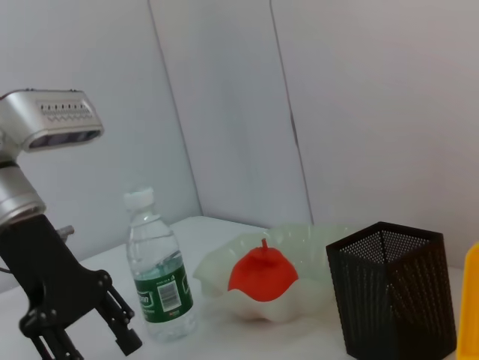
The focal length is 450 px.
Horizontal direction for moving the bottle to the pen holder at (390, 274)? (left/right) Right.
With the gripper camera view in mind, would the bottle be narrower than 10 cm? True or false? True.
